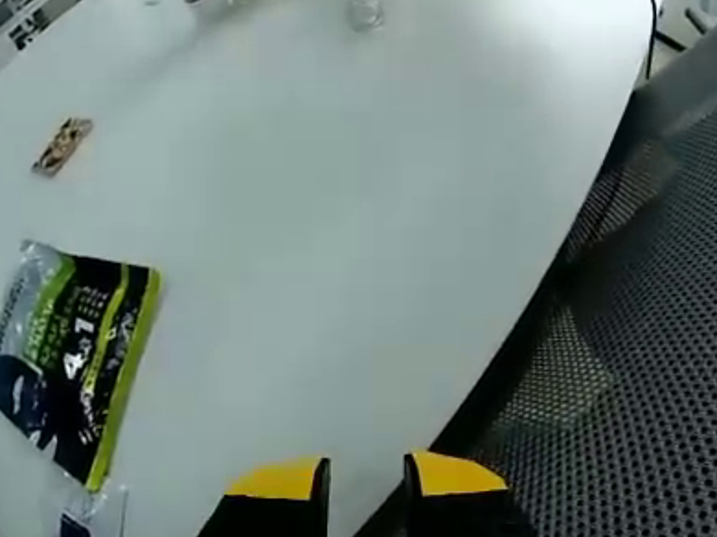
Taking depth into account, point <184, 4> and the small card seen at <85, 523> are 0.517 metres apart.
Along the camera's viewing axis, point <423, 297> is 0.154 metres out.
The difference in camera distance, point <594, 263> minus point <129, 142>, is -0.076 metres.
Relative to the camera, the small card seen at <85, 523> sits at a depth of 0.121 metres.
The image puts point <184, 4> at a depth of 0.364 metres.
